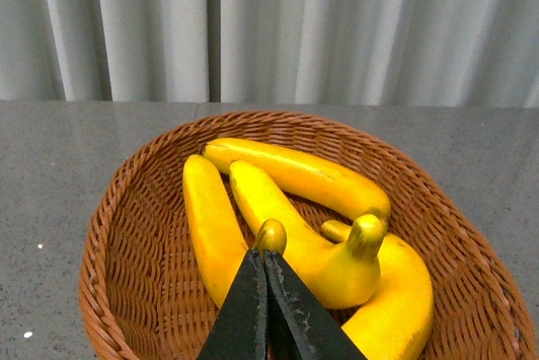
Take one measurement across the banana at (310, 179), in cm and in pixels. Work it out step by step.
Physical size ≈ 17.5 cm
Endpoints: (209, 142), (390, 208)
Size in the image = √((390 - 209)² + (208 - 142)²) = 193 px
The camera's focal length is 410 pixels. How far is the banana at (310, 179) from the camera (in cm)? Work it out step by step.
Depth = focal length × physical size / size in the image = 410 × 17.5 / 193 = 37.2 cm
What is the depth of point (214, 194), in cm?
33.0
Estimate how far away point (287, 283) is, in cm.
8.3
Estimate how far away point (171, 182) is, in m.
0.380
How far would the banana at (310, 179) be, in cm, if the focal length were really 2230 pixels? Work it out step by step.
Depth = focal length × physical size / size in the image = 2230 × 17.5 / 193 = 202.2 cm
